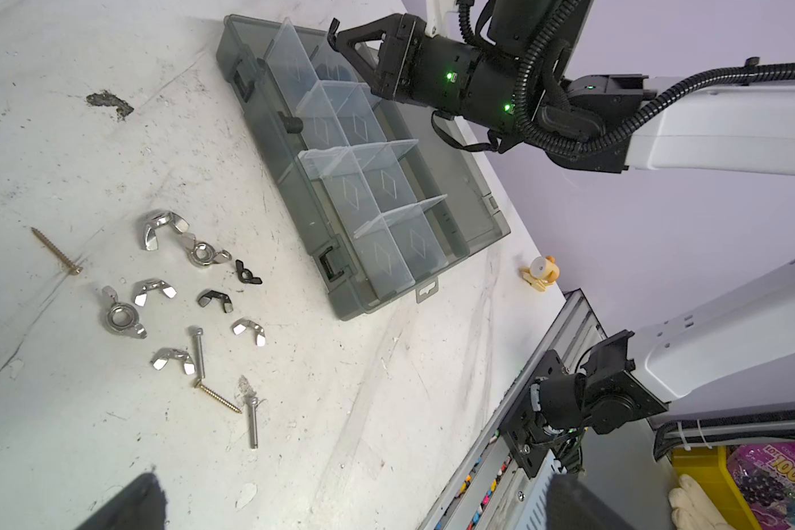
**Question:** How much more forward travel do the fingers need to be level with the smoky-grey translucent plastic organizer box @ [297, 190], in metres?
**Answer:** 0.300 metres

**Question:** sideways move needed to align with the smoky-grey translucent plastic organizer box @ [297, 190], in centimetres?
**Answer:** Left by 5.5 centimetres

